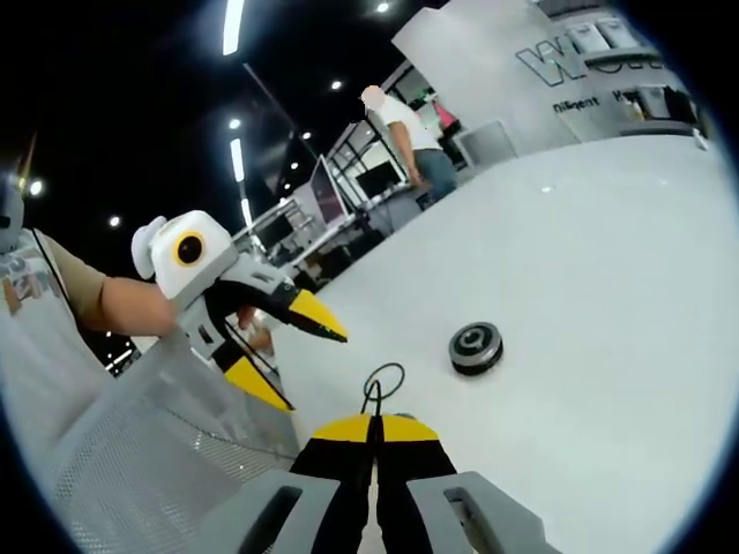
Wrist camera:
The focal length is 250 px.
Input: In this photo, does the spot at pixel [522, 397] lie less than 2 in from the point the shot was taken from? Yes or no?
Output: No.
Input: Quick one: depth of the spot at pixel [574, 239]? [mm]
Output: Estimated at 210 mm.
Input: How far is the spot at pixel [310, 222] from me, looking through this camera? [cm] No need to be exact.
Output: 417 cm or so.
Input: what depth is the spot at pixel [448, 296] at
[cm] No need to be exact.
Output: It's about 28 cm away.
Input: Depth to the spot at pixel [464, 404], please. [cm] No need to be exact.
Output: 15 cm.
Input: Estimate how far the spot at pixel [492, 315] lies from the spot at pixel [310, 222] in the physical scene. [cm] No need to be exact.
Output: I get 435 cm.
